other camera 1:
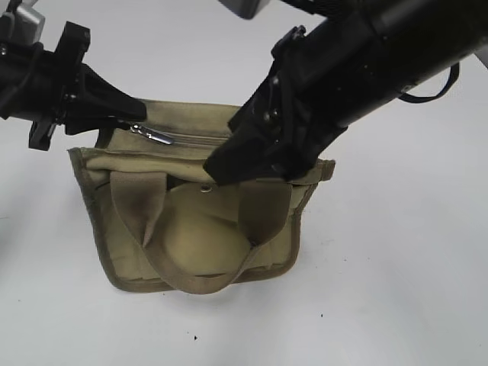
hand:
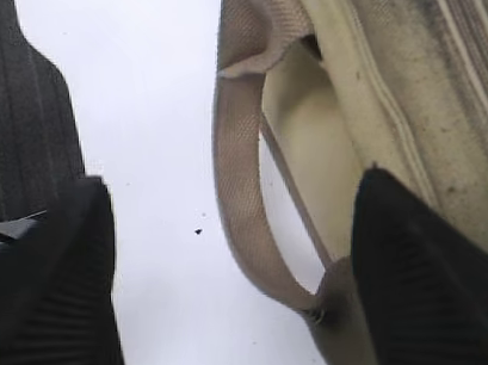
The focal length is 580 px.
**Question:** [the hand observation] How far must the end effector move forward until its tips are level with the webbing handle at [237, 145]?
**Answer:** About 16.8 cm along the axis.

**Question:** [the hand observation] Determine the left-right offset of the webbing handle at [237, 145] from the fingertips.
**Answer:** Looks like 0.5 cm to the right.

